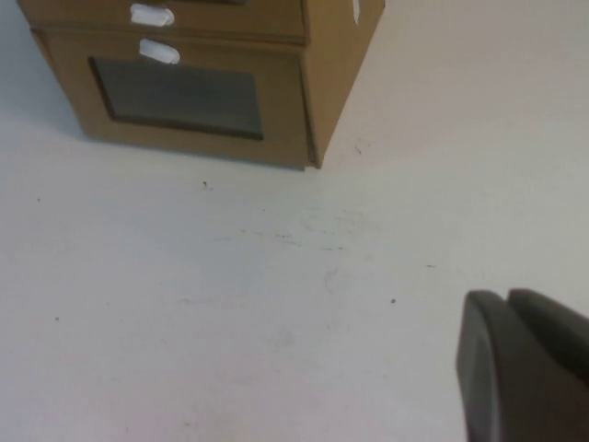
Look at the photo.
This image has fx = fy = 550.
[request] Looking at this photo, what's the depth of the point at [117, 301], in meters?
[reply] 0.514 m or so.
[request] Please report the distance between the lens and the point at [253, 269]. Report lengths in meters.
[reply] The camera is 0.514 m from the point at [253, 269].
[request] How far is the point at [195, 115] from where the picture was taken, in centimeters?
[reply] Roughly 58.3 cm from the viewpoint.
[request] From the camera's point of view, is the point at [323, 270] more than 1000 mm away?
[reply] no
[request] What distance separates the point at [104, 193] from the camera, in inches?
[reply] Roughly 23.9 in.
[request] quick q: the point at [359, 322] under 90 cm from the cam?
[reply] yes
